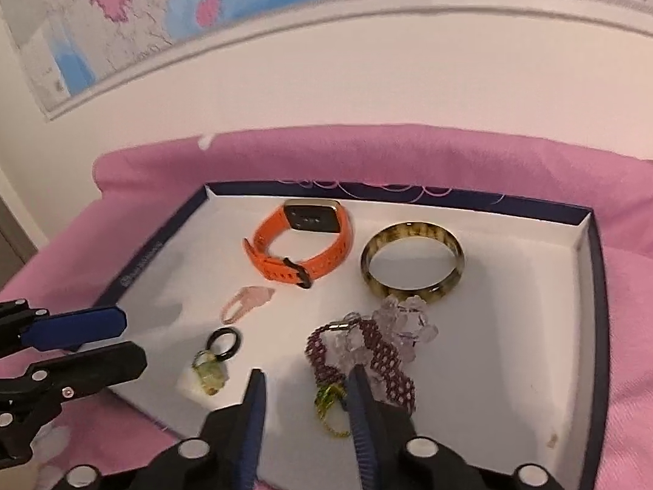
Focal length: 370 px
| the orange watch near [297, 214] span across (mm) | 67 |
| the orange watch near [297, 214] range from camera (mm) | 255 |
